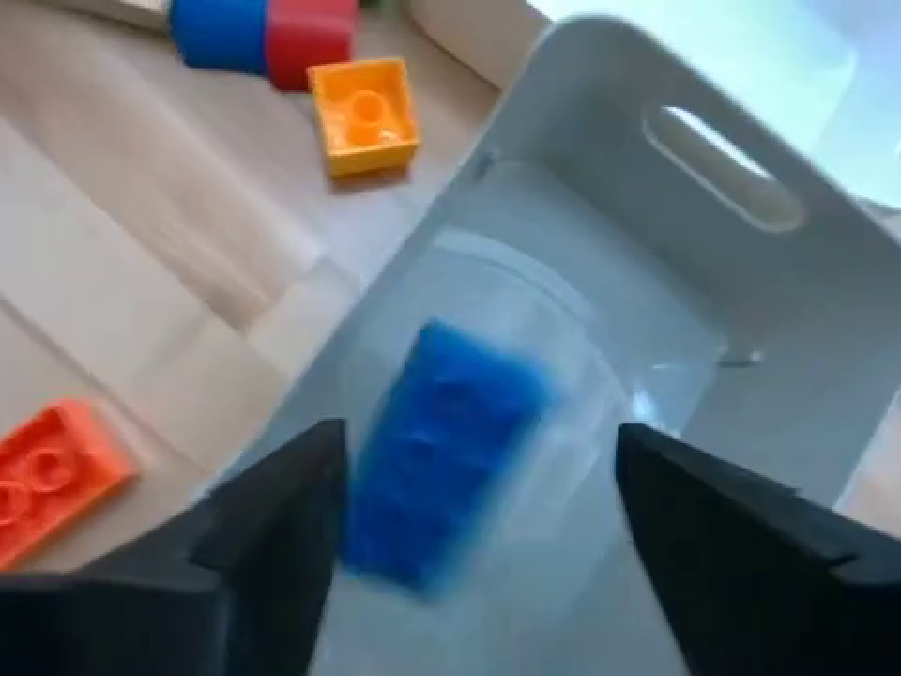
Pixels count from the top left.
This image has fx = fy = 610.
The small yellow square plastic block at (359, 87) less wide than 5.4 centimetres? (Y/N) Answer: Y
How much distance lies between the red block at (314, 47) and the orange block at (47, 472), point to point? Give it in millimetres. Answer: 166
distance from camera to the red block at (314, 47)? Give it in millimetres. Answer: 216
